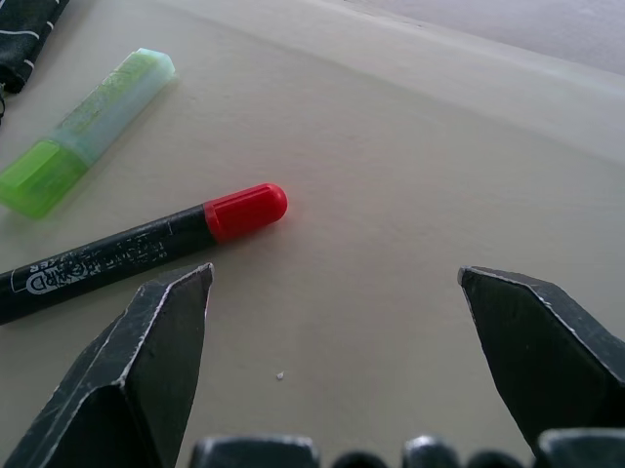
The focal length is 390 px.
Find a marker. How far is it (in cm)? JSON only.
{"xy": [35, 287], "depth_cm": 14.5}
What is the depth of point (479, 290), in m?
0.093
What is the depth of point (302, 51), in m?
0.219
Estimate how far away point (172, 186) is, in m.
0.180
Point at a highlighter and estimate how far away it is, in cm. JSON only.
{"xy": [33, 182], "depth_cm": 17.1}
